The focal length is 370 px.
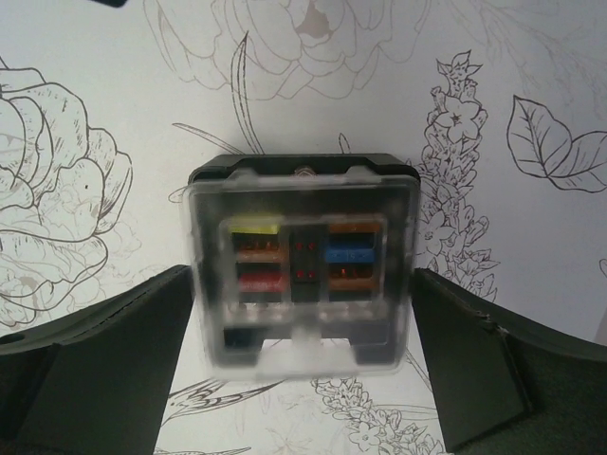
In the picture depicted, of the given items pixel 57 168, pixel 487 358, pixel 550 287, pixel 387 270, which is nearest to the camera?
pixel 487 358

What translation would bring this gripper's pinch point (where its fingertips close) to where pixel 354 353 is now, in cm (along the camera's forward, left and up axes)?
(1.0, -2.6, -3.5)

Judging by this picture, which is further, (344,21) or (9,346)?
(344,21)

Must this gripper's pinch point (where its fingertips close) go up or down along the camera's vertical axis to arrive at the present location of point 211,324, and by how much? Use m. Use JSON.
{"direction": "down", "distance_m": 0.021}

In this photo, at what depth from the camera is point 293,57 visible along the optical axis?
0.152m

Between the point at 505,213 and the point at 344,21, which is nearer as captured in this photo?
the point at 344,21

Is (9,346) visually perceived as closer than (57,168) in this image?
Yes

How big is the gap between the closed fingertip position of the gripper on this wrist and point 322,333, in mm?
29

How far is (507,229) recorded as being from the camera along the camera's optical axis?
0.179 meters

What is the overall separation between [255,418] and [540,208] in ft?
0.622

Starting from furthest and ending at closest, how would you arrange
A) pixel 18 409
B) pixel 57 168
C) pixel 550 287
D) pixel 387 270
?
pixel 550 287 > pixel 57 168 > pixel 387 270 > pixel 18 409

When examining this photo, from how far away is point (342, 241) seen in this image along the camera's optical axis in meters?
0.141

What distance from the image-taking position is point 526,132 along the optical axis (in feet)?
0.536

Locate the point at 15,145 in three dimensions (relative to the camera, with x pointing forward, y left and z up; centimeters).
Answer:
(16.2, 12.8, 3.7)

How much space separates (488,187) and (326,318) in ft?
0.316

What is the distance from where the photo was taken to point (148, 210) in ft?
0.568

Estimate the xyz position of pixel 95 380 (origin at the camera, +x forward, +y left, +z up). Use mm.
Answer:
(80, 46, -33)

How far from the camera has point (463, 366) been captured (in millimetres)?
99

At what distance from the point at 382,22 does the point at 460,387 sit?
135 millimetres

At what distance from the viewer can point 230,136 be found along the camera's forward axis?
163 millimetres

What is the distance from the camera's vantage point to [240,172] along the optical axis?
0.139m

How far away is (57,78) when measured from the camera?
15.3 centimetres

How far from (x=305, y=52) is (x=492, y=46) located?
77mm

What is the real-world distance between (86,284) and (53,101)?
0.087m

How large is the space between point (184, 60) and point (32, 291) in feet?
0.454

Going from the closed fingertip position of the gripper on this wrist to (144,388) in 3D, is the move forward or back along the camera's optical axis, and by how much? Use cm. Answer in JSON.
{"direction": "back", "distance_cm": 4.5}

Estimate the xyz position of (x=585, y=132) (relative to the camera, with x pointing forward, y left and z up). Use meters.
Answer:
(0.164, -0.124, 0.043)
